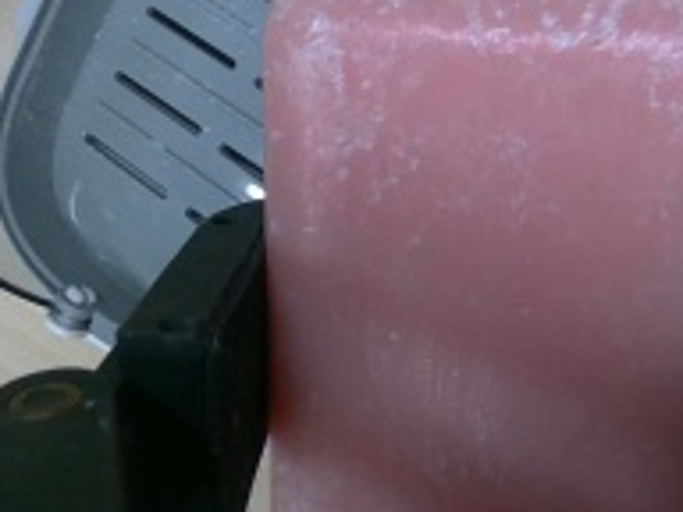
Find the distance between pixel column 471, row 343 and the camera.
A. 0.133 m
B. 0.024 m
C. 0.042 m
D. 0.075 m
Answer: D
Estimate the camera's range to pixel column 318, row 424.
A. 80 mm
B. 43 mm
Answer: A
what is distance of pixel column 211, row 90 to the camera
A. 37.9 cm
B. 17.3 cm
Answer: B
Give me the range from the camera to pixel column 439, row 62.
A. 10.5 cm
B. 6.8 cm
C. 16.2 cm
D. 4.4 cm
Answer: B
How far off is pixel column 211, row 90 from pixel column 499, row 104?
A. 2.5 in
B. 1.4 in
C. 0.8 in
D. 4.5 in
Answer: D
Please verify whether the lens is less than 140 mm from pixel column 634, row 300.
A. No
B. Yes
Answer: B
